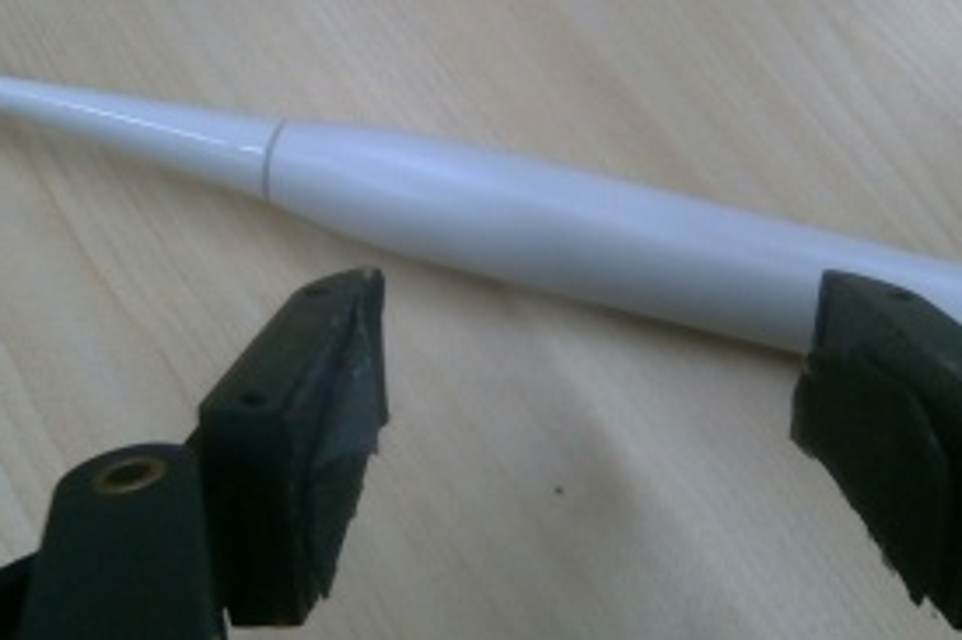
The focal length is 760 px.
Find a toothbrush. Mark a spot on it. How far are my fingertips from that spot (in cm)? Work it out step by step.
Where the fingertips would meet: pixel (587, 313), depth ≈ 11.2 cm
Toothbrush: pixel (487, 208), depth ≈ 14.7 cm
Forward = object depth − fingertip depth = 14.7 − 11.2 = 3.5 cm
Right of the fingertips ≈ -1.6 cm
Down from the fingertips ≈ -1.8 cm
Total distance = √(forward² + right² + down²) = √(3.5² + (-1.6)² + (-1.8)²) = 4.2 cm
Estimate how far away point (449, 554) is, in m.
0.142
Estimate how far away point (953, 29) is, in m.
0.209
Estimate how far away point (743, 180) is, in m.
0.181
